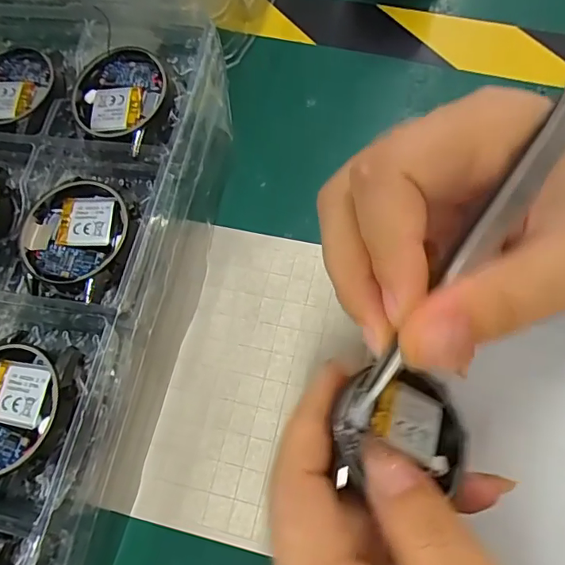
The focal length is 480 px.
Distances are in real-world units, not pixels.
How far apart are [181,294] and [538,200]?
0.150 meters

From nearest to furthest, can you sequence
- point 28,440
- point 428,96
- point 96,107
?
point 28,440, point 96,107, point 428,96

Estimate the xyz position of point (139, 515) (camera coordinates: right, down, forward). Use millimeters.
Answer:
(-56, 91, 189)

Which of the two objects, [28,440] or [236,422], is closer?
[28,440]

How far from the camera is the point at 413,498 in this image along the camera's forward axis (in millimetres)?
125

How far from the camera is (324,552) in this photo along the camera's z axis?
0.386 feet

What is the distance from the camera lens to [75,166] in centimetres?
21.5

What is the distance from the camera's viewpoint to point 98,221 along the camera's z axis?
0.637 ft

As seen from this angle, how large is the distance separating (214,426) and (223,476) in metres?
0.020

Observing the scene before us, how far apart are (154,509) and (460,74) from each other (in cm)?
26.0

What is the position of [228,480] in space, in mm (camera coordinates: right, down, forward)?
(-22, 79, 192)

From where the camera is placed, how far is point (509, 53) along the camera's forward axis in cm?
26.6

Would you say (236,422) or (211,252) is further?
(211,252)

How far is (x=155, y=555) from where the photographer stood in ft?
0.603

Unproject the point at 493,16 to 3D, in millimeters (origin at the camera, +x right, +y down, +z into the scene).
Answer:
(122, -153, 279)

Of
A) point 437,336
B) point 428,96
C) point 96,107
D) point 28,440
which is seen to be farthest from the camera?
point 428,96

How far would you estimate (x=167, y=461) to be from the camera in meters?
0.193

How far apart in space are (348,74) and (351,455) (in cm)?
20.7

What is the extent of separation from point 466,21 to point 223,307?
215mm

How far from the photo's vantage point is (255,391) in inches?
8.07

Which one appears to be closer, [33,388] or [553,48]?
[33,388]

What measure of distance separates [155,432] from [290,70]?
0.201 m

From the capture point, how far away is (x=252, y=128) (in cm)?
25.5
